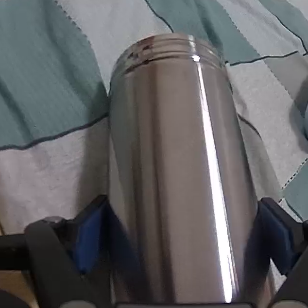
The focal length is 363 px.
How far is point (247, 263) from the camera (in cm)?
10.4
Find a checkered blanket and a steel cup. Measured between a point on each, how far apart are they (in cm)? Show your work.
Checkered blanket: pixel (14, 41), depth ≈ 17.6 cm
Steel cup: pixel (183, 157), depth ≈ 12.0 cm
Gap in the image plane ≈ 10.6 cm
Depth gap = 17.6 - 12.0 = 5.6 cm
Straight-line distance = sqrt(gap in the image plane^2 + depth gap^2) = sqrt(10.6^2 + 5.6^2) = 12.0 cm
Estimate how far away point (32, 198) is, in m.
0.14
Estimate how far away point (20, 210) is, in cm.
12.8
